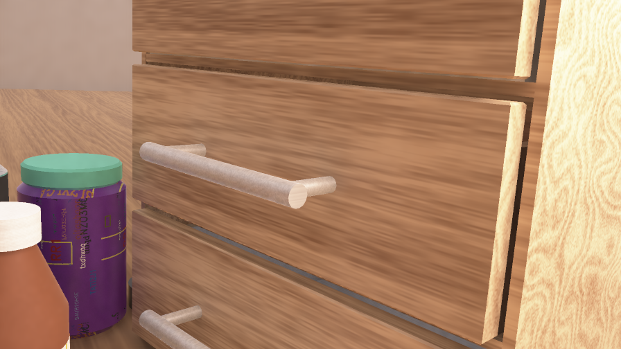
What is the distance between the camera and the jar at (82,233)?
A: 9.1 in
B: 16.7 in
B
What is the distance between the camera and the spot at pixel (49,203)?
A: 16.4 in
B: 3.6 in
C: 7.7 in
A
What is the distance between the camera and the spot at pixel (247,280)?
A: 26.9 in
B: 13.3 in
B
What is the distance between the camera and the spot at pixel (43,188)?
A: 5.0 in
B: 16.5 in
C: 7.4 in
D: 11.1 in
B
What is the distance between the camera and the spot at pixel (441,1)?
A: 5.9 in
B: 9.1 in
B
